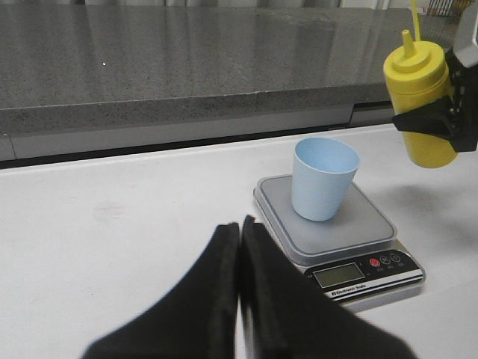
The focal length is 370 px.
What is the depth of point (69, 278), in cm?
39.6
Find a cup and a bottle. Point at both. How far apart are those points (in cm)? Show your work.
Cup: at (326, 162), depth: about 45.3 cm
Bottle: at (415, 69), depth: about 38.3 cm
Difference across the image: about 12.3 cm
Depth difference = 45.3 - 38.3 = 7.0 cm
Distance = sqrt(difference across the image^2 + depth difference^2) = sqrt(12.3^2 + 7.0^2) = 14.2 cm
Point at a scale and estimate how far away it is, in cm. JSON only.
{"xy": [351, 253], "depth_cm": 42.5}
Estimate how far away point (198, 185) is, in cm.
54.4
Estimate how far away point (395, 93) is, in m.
0.410
